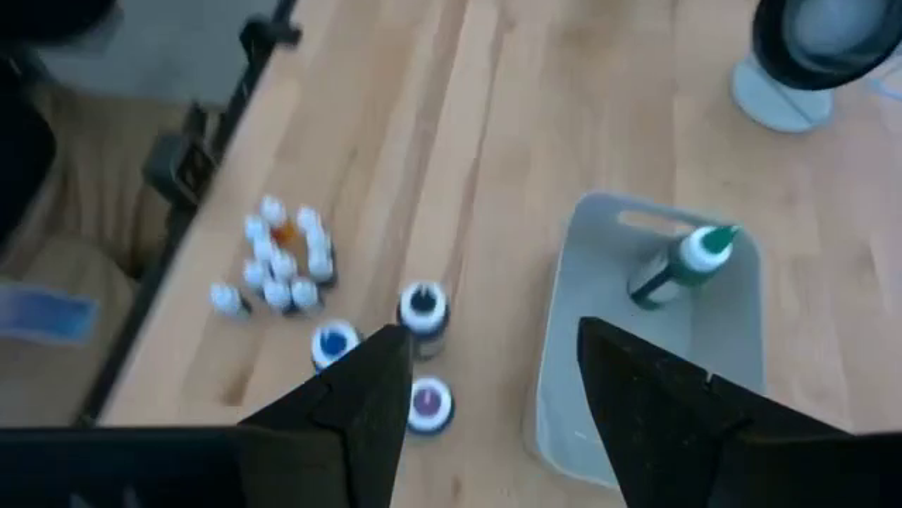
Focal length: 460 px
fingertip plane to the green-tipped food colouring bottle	19.5 cm.
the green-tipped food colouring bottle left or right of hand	Right.
